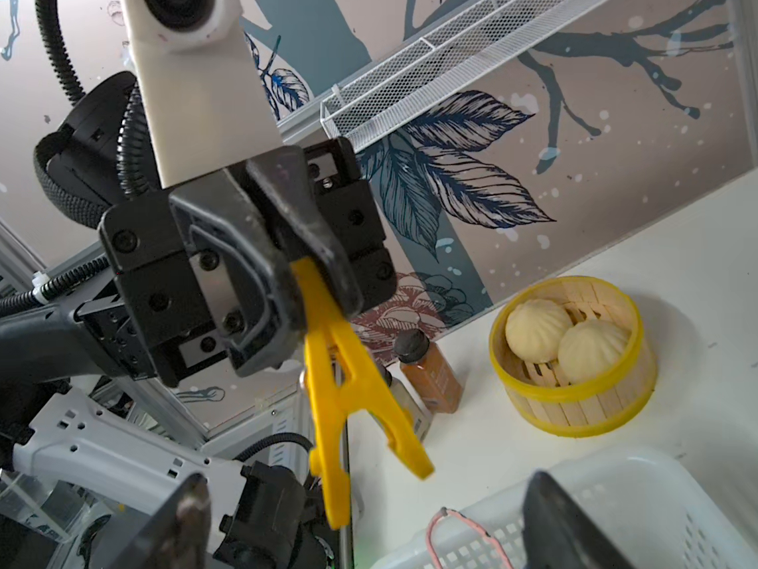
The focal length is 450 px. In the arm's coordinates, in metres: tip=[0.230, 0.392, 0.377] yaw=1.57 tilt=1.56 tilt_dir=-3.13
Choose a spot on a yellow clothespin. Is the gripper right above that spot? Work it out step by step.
Yellow clothespin: pixel (344, 390)
Going straight down, the gripper lands: below the image
Error right in the image: about 0.002 m
Error up in the image: about 0.014 m
Image right, in the arm's axes = (cos(yaw), sin(yaw)) = (cos(1.57), sin(1.57)) = (0.001, 1.000)
Image up, in the arm's axes = (-sin(yaw), cos(yaw)) = (-1.000, 0.001)
Move = error right * image right + error up * image up = 0.002 * (0.001, 1.000) + 0.014 * (-1.000, 0.001) = (-0.014, 0.002) m
Target = tip + move = (0.230, 0.392) + (-0.014, 0.002) = (0.216, 0.394) m
Distance to move = sqrt((-0.014)^2 + 0.002^2) = 0.014 m
Lined up (within 0.02 m)? 0.014 < 0.02, so yes
